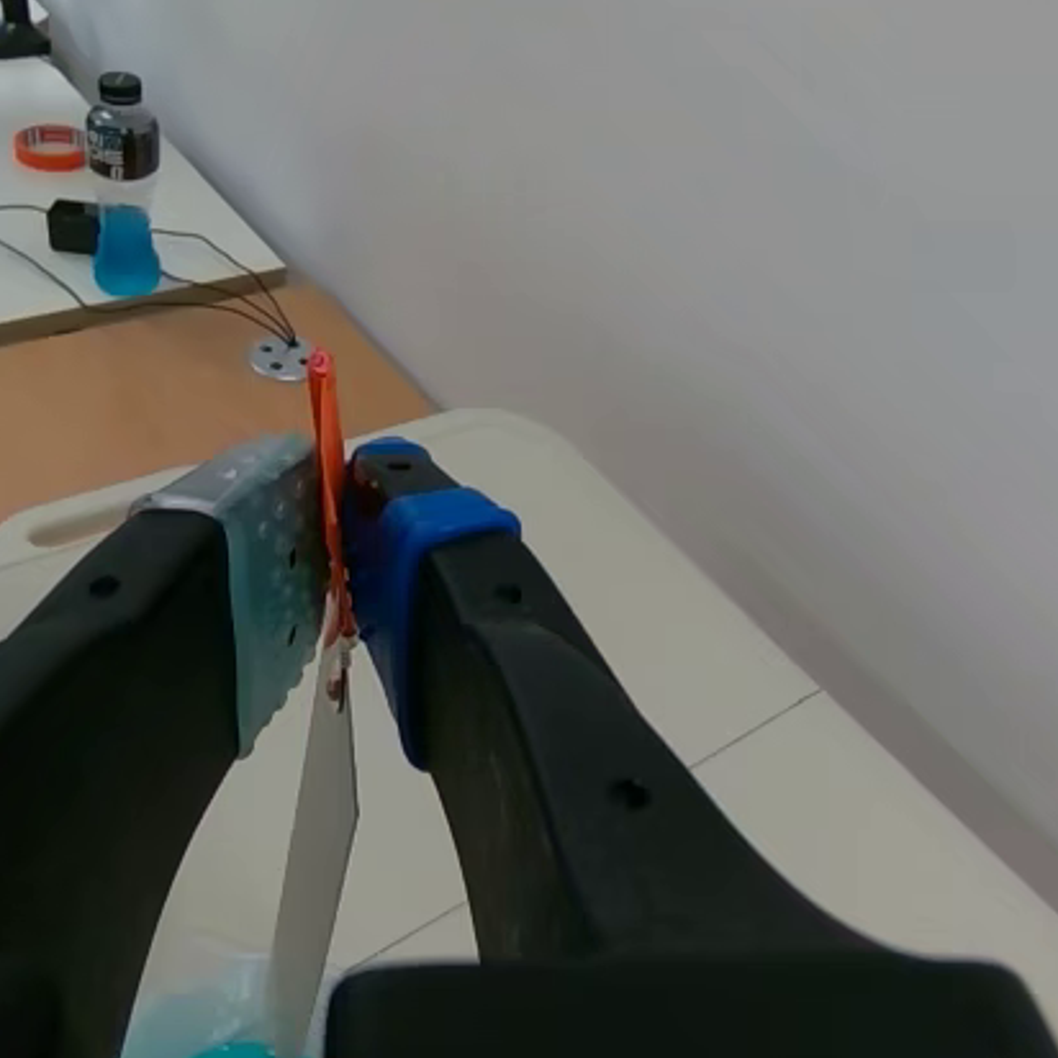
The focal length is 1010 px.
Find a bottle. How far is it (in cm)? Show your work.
Location: (124, 139)
Endpoints: (121, 72), (125, 296)
Apparent span = sqrt((125 - 121)^2 + (296 - 72)^2) = 224 px
Actual span ≈ 22.3 cm
Distance = focal length * actual span / apparent span = 1010 * 22.3 / 224 = 100.5 cm
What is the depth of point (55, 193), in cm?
116.0
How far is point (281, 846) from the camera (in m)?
0.420
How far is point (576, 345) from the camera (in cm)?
82.5
